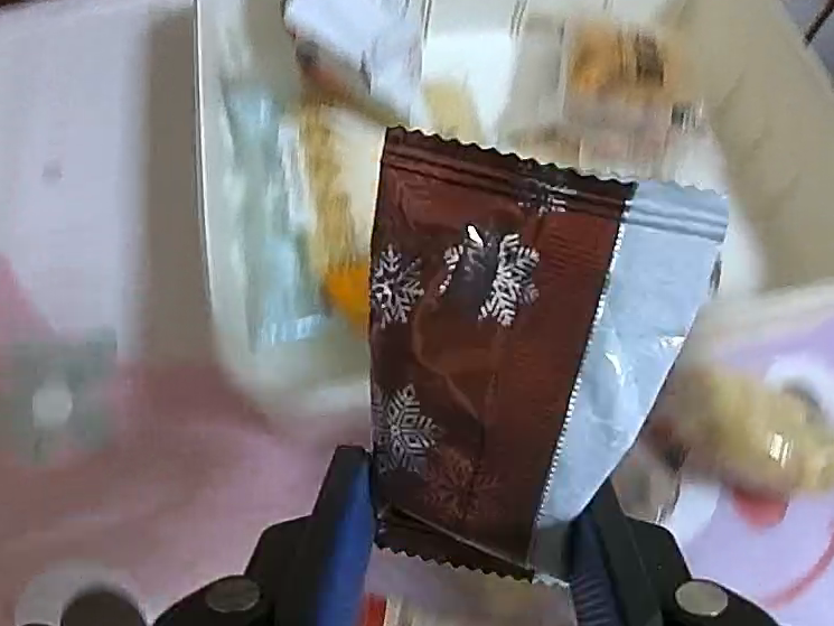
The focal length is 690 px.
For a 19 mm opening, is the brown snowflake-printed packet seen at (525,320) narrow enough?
No.
